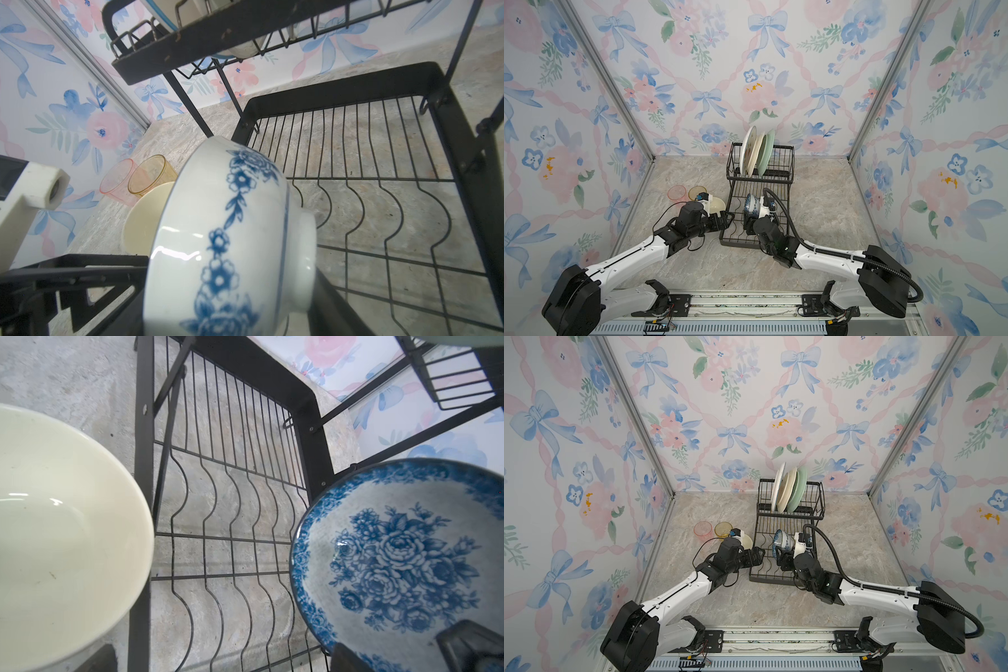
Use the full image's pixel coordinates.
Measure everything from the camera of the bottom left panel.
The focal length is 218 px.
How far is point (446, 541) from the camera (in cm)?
13.3
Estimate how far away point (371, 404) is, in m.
0.673
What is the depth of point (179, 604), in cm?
21.6
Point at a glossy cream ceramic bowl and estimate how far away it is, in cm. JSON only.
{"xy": [18, 539], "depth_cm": 15.9}
